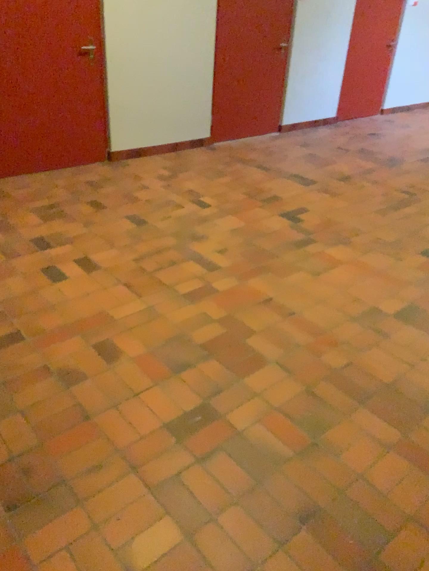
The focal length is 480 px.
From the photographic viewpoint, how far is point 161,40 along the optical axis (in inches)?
177

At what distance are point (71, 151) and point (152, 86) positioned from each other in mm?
1017

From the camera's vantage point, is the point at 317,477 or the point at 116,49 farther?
the point at 116,49

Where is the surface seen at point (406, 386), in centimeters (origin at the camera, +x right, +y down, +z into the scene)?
(85, 47, 212)

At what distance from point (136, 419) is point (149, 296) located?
35.5 inches

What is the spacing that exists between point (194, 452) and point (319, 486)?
17.8 inches

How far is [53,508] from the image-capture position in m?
1.52

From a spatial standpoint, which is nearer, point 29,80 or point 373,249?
point 373,249

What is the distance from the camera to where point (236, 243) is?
329cm

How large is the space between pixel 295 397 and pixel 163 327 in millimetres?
750

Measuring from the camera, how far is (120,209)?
3.67 m

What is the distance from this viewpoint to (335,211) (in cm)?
391

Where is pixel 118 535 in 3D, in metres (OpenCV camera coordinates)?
(-0.29, 0.78, 1.46)

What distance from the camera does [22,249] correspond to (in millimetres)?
3023

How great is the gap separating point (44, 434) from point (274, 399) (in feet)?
3.00

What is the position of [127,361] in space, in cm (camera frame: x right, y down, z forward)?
(-39, 37, 216)

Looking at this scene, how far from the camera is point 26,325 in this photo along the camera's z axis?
2.35 m

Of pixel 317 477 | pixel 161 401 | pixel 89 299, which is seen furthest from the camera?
pixel 89 299

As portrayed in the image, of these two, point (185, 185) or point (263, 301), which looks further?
point (185, 185)

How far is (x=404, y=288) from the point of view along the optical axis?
2.88 m

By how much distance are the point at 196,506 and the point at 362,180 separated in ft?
12.5

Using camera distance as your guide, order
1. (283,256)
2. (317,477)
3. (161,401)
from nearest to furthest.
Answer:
(317,477) → (161,401) → (283,256)

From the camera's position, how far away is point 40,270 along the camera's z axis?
2.82 metres
